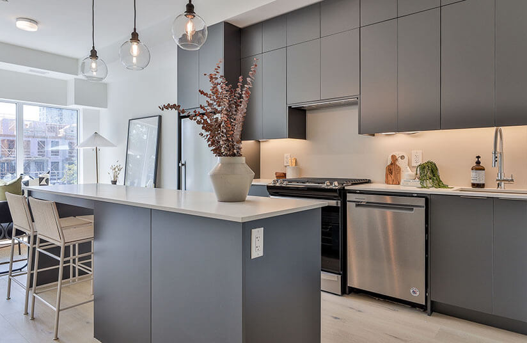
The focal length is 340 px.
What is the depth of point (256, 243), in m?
1.55
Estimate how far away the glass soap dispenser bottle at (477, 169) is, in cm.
285.5
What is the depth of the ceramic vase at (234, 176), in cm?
196.4
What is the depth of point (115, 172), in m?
6.40
